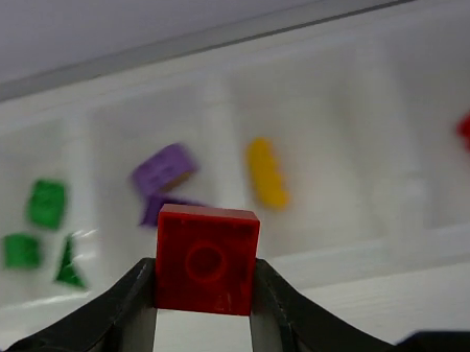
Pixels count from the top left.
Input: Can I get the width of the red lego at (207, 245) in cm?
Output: 3.1 cm.
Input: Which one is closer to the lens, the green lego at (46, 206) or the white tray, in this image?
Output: The white tray.
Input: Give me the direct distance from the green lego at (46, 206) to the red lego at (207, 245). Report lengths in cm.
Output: 30.8 cm.
